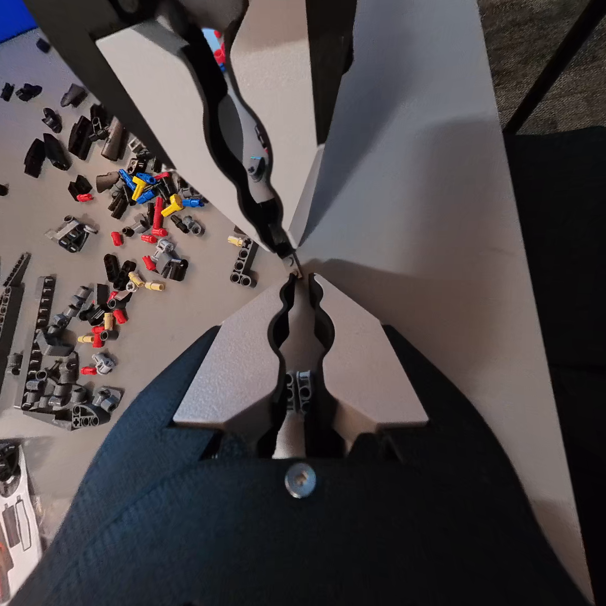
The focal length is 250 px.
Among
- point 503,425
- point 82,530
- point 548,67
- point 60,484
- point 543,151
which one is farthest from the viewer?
point 548,67

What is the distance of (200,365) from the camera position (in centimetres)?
7.9

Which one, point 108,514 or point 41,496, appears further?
point 41,496

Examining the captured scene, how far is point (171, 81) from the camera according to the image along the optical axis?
8.4 cm

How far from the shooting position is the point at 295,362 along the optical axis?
5.95 inches

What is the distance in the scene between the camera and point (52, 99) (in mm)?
235

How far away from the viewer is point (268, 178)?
10.9 centimetres

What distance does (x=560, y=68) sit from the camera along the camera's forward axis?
425mm

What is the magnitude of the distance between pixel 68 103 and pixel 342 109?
0.239 metres

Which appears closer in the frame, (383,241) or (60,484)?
(383,241)

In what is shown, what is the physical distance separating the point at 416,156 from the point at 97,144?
0.831ft

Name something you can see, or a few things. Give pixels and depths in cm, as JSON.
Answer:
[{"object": "grey table", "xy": [410, 196], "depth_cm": 14.7}, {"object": "grey connector", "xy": [300, 390], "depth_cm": 14.2}]

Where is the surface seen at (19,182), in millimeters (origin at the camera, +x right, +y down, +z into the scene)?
(-259, -110, 232)

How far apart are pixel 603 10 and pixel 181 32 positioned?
0.605 m

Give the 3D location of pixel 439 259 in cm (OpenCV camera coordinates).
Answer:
(7.5, -2.4, 13.9)

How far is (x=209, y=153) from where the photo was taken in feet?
0.336

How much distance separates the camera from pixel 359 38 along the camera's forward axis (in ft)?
0.547

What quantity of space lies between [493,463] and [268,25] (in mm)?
126
